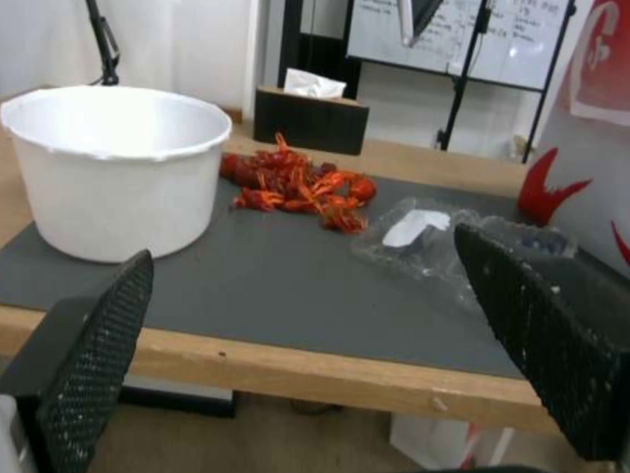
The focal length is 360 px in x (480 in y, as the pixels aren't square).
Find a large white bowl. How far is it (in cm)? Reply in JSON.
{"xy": [116, 169], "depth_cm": 29.6}
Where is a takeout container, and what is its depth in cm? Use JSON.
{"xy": [440, 252], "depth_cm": 41.6}
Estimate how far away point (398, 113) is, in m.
2.902
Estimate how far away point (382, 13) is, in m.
2.469
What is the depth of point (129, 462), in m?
1.033
